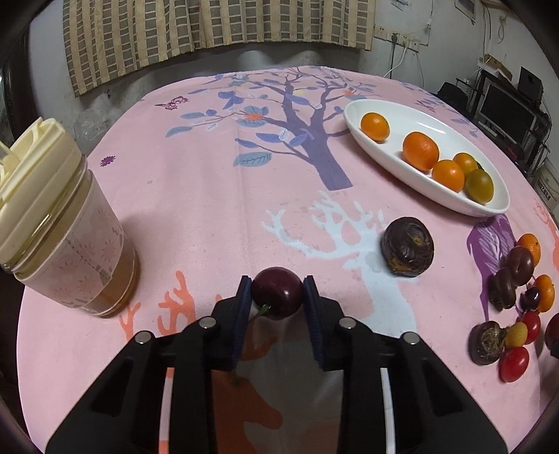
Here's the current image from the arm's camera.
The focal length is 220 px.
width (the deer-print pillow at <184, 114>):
Not visible.
